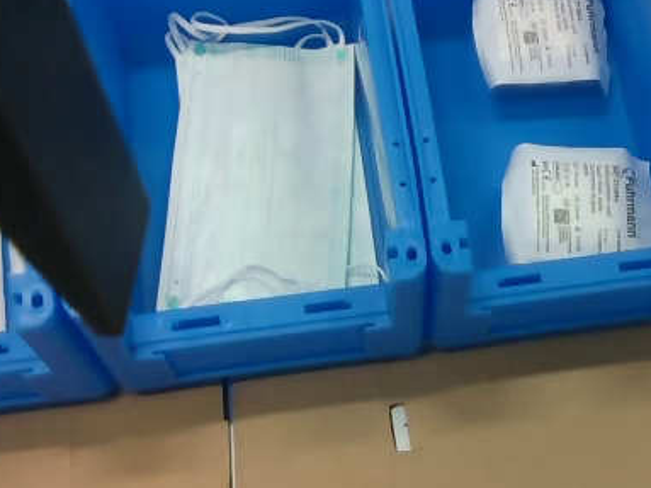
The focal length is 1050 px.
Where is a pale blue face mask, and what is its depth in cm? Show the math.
Pixel: (260, 162)
Opposite edges: (173, 162), (361, 150)
Span in pixels = sqrt((361 - 173)**2 + (162 - 150)**2) = 188 px
Real span ~ 10.0 cm
Depth = focal length * real span / span in pixels = 1050 * 10.0 / 188 = 55.9 cm
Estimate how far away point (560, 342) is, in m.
0.55
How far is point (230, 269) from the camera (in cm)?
53.5
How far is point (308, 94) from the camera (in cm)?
58.7
